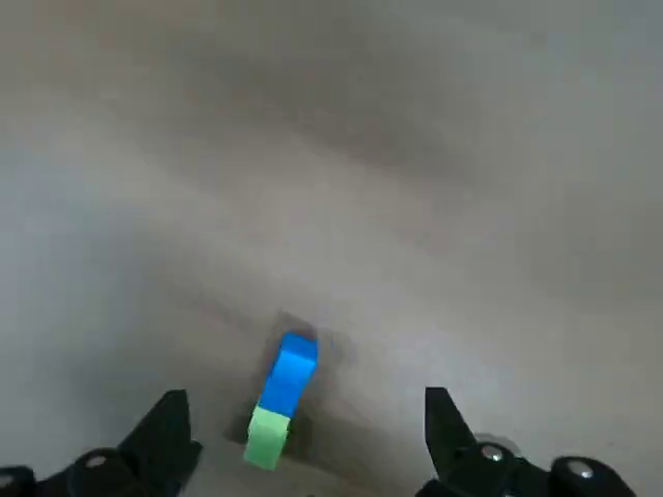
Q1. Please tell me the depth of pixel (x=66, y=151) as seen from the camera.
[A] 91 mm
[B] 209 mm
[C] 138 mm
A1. B

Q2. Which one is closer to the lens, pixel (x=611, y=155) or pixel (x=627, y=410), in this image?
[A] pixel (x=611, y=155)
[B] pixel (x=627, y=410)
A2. A

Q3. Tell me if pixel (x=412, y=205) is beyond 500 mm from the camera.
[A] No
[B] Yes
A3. A

